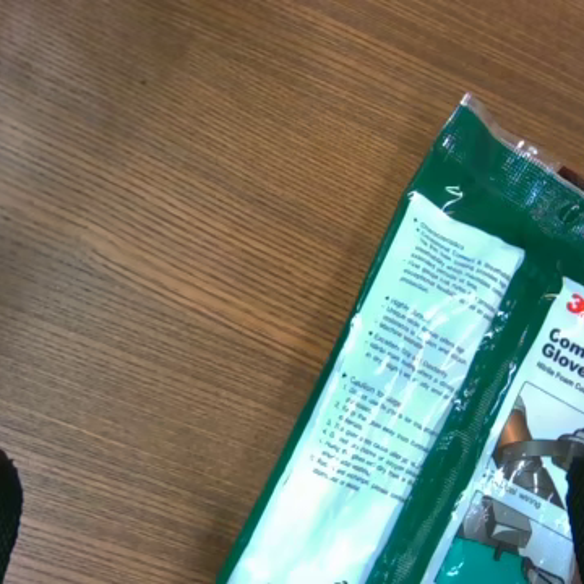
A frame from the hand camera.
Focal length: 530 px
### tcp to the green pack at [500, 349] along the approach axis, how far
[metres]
0.106

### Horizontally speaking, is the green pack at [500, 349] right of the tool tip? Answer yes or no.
Yes

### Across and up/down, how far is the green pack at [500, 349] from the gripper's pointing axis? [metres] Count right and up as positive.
(0.084, -0.039)

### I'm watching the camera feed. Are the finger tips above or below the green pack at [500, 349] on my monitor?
Below

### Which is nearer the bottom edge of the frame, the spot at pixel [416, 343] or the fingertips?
The fingertips

